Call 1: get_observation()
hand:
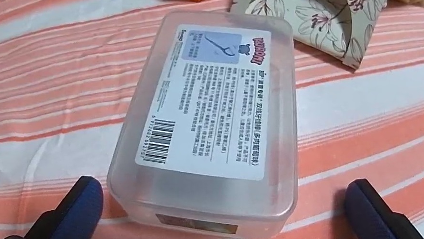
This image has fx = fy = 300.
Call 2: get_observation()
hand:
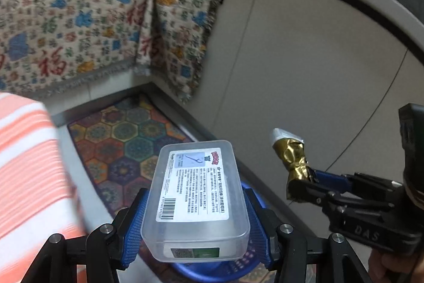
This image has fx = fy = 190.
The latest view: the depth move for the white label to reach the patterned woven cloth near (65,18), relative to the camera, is farther
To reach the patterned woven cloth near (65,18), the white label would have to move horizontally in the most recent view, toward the left.
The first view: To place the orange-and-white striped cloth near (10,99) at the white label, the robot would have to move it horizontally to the right in the image.
